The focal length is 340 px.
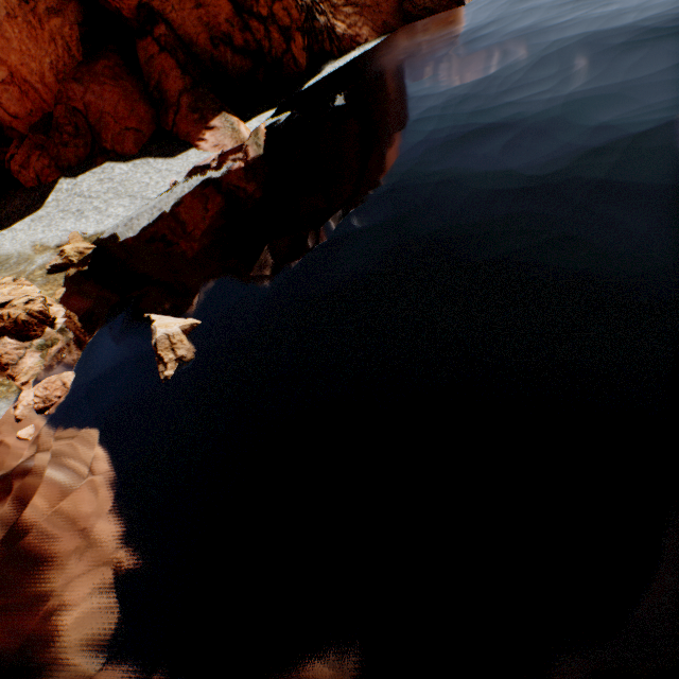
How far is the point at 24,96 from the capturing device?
85.2 ft

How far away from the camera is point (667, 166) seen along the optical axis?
32.3ft

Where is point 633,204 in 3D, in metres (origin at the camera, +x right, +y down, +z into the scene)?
(8.12, -3.73, 9.37)

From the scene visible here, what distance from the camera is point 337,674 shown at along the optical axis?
5359 mm

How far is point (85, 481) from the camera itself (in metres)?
9.45

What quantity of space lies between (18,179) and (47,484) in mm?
28552

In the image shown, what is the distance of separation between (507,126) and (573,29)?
1021 centimetres

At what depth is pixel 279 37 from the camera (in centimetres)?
2692

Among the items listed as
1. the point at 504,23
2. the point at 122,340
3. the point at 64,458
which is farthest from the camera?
the point at 504,23

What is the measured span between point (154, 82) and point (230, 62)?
6.19 meters

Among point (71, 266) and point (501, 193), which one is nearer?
point (501, 193)

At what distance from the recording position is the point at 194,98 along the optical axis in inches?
999

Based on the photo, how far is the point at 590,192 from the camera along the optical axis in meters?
10.2

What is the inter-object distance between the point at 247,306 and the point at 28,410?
29.0 feet

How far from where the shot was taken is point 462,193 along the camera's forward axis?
12164 millimetres

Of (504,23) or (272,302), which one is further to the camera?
(504,23)

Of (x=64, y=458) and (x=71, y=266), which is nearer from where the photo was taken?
(x=64, y=458)

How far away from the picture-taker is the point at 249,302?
12.1 metres

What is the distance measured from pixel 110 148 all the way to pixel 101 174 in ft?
7.69

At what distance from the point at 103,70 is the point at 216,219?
19.4 metres

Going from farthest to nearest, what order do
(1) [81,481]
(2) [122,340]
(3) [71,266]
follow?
1. (3) [71,266]
2. (2) [122,340]
3. (1) [81,481]

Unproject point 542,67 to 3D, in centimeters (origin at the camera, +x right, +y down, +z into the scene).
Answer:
(982, -1315, 1641)

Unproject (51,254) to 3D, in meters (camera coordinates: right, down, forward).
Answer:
(-17.76, -5.27, 20.94)
